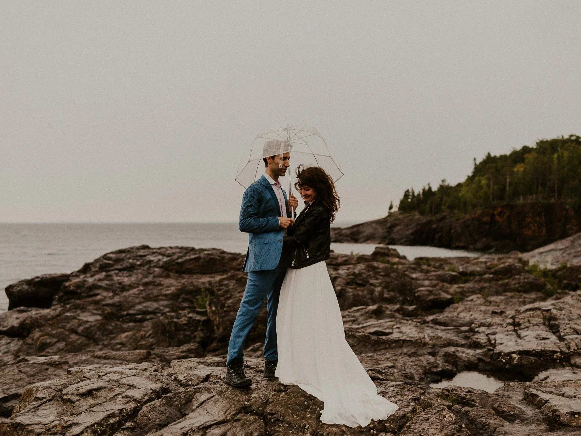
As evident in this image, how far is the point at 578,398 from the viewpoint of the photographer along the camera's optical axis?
17.4ft

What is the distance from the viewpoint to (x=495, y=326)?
982 centimetres

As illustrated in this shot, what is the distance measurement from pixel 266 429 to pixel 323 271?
5.95 feet

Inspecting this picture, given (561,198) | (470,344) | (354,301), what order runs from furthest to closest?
(561,198)
(354,301)
(470,344)

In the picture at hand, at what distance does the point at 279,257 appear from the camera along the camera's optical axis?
16.3ft

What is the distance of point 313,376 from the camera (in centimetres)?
482

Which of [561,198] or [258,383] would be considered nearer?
[258,383]

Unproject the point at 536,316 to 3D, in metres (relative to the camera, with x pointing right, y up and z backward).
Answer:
(5.83, -2.33, -9.64)

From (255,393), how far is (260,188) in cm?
241

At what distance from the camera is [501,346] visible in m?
8.27

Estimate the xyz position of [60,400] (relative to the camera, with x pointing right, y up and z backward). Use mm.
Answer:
(-2718, -2154, -4993)

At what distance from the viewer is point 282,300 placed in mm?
5162

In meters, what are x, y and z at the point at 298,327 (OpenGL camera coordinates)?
(0.10, -1.30, -4.93)

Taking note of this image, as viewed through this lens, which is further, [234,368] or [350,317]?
[350,317]

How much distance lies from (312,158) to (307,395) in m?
2.81

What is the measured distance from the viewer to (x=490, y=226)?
7177cm

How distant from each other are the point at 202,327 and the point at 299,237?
7.68m

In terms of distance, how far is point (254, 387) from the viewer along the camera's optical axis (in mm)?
4993

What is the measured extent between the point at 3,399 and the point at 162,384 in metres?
4.24

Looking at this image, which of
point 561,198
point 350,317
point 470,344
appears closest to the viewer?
point 470,344

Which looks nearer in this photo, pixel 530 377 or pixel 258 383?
pixel 258 383

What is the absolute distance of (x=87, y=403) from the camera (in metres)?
4.86

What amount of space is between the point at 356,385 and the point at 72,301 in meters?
12.4
